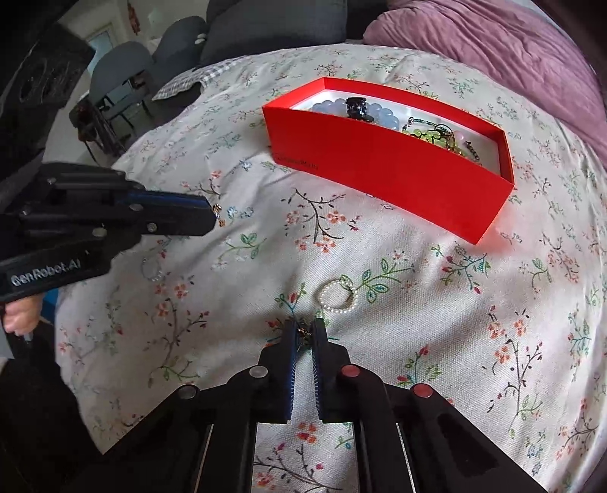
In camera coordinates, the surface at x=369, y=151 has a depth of 13 centimetres.
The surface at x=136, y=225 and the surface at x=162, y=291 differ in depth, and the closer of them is the surface at x=136, y=225.
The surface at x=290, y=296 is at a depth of 13 centimetres.
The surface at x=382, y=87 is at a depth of 16 centimetres.
